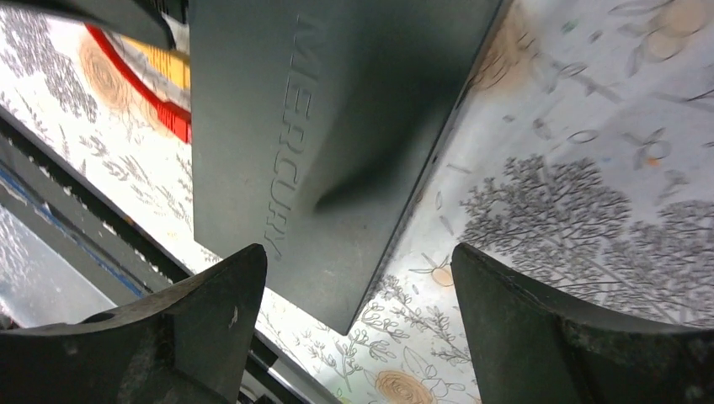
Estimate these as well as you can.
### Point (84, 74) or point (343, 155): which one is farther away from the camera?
Point (84, 74) sits farther back.

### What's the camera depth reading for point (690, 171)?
Its depth is about 4.2 inches.

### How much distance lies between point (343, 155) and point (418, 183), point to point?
Around 1.1 inches.

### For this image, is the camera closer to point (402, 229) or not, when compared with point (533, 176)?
No.

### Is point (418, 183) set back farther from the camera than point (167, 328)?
Yes.

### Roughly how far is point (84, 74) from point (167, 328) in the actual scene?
Estimated: 8.5 inches.

